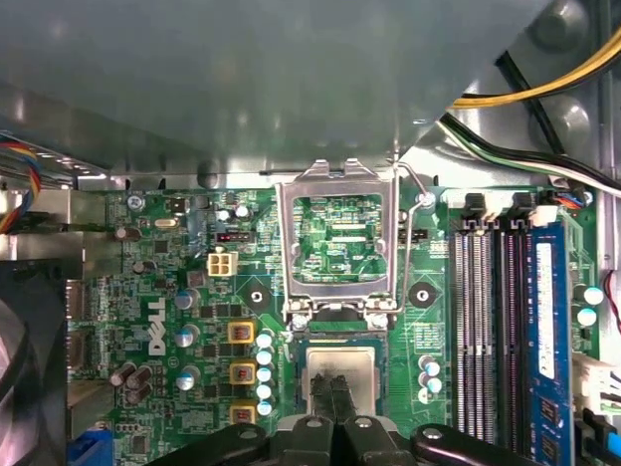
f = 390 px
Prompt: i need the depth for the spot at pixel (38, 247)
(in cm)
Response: 15.1 cm

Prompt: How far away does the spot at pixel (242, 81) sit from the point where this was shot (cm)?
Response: 8.6 cm

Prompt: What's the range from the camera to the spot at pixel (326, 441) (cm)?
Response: 9.6 cm

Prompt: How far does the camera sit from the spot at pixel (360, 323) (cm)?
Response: 17.8 cm

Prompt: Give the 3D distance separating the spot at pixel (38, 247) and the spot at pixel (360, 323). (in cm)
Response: 13.6 cm

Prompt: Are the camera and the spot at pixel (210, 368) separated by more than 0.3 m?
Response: nope

